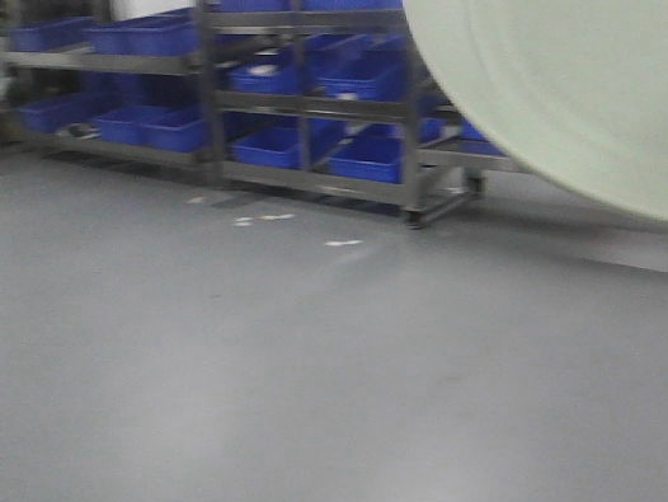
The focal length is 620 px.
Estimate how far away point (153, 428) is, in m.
1.654
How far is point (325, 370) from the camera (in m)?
1.884
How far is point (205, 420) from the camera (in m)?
1.648
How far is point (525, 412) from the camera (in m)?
1.664
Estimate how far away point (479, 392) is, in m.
1.743
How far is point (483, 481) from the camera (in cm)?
142.2
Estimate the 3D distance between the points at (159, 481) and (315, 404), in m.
0.435
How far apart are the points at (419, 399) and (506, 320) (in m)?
0.582
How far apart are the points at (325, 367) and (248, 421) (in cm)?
31.2
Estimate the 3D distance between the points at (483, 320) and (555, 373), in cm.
36.3
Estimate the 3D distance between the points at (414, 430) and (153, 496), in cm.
62.9
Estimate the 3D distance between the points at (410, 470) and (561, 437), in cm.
39.2
